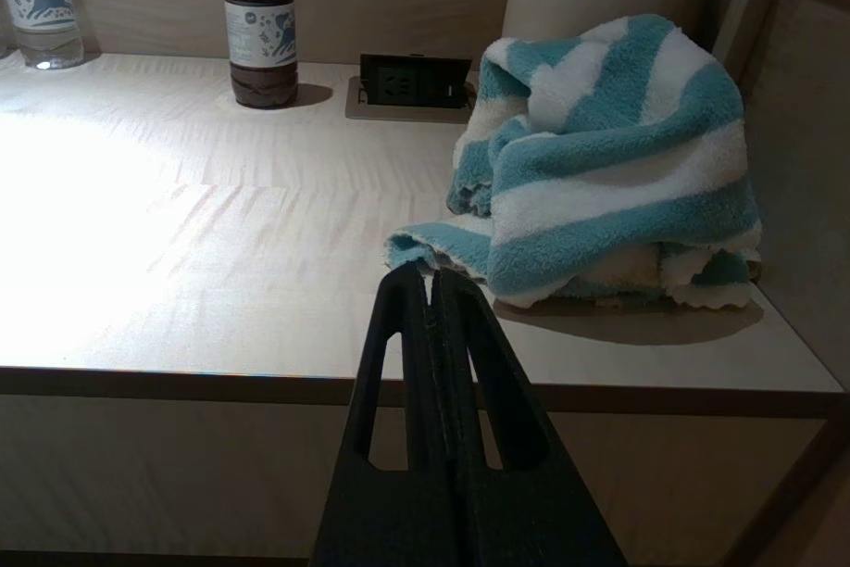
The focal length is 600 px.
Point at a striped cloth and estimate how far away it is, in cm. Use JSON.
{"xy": [603, 207], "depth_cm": 30.1}
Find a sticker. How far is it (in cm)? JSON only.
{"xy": [261, 26], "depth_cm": 53.1}
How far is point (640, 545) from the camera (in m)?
0.387
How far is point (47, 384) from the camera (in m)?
0.295
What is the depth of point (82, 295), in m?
0.337
